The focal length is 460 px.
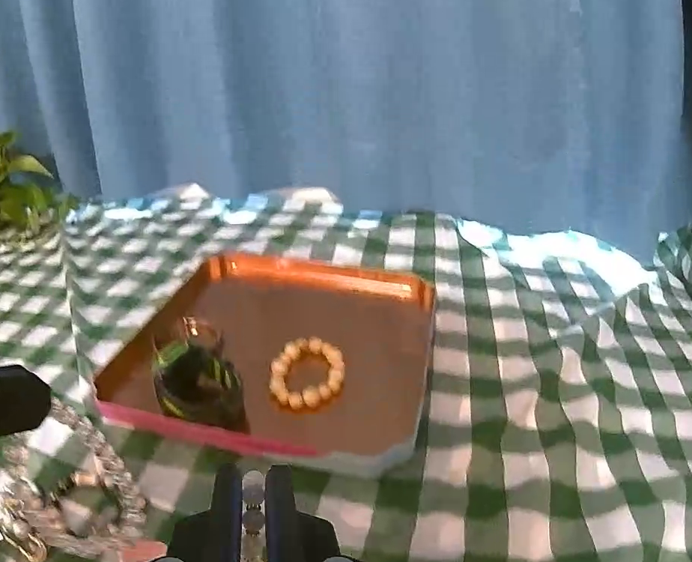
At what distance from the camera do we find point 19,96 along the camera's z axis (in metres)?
0.63

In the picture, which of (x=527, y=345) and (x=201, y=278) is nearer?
(x=527, y=345)

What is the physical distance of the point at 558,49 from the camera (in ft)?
1.49

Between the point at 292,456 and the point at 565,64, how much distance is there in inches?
20.22

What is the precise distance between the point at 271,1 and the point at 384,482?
1.970 ft

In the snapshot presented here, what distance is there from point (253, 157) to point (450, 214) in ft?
0.96

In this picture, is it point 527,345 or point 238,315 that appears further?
point 238,315

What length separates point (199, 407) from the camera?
290 mm

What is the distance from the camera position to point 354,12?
0.49 metres

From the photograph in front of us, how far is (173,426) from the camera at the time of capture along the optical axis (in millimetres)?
286

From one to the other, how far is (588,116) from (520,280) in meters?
0.23

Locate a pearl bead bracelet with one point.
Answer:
(253, 526)

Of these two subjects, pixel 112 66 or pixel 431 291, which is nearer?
pixel 431 291

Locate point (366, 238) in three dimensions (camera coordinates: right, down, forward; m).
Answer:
(0.026, -0.053, 0.574)

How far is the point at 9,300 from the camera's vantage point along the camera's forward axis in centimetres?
47.0

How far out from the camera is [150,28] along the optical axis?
1.944 feet

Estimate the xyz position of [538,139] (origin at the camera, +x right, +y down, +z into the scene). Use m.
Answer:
(0.239, -0.177, 0.512)

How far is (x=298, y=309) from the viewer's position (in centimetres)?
44.8
